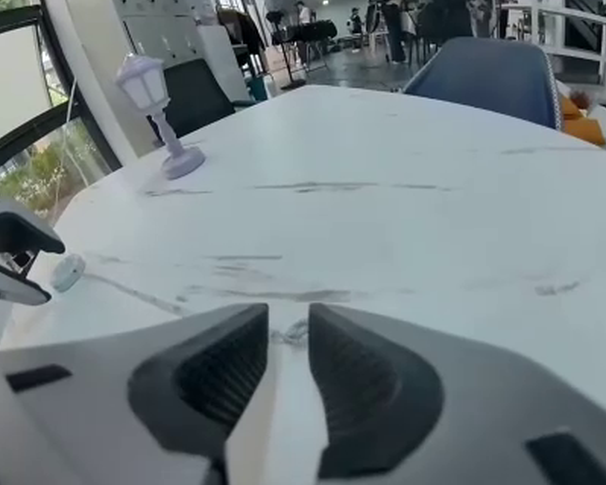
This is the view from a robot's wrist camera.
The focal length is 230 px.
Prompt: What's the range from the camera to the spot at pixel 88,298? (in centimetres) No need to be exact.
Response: Depth: 17 cm.

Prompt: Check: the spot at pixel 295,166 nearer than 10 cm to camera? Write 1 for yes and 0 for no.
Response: 0

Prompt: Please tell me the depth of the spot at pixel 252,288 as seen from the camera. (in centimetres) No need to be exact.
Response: The camera is 15 cm from the spot at pixel 252,288.

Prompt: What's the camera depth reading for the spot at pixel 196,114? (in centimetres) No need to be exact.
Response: The spot at pixel 196,114 sits about 106 cm away.

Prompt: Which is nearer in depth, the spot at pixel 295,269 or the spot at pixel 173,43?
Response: The spot at pixel 295,269 is closer.

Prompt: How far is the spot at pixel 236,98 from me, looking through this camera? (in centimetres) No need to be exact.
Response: Looks like 197 cm.

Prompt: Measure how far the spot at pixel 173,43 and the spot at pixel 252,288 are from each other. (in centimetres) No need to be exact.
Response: Approximately 193 cm.

